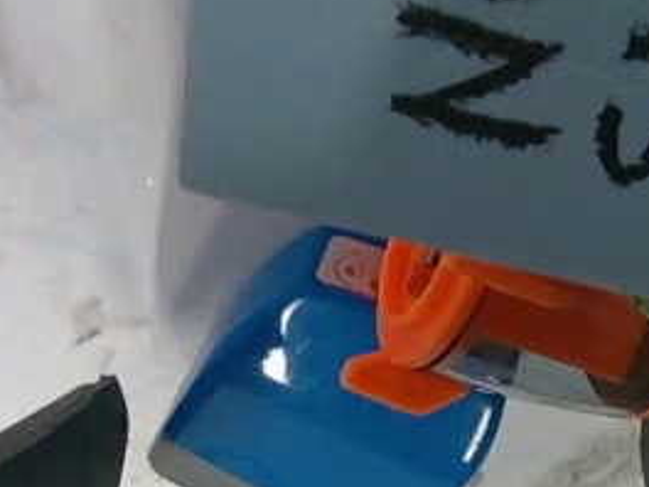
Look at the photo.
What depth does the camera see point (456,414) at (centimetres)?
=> Around 13.2 cm.
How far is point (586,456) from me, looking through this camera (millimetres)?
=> 157 mm or so.
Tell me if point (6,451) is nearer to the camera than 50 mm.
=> No
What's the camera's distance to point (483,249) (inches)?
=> I'd estimate 2.8 in.
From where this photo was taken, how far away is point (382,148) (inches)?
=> Close to 2.7 in.
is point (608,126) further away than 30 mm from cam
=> Yes
